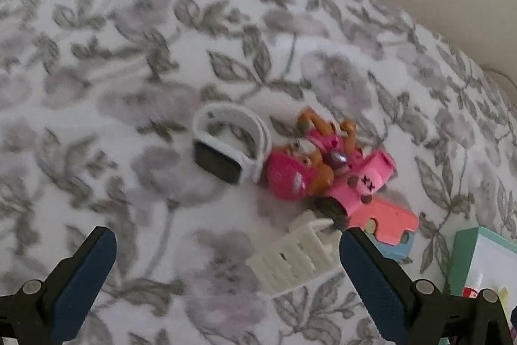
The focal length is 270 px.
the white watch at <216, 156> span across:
50 millimeters
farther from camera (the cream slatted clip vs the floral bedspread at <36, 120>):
the floral bedspread
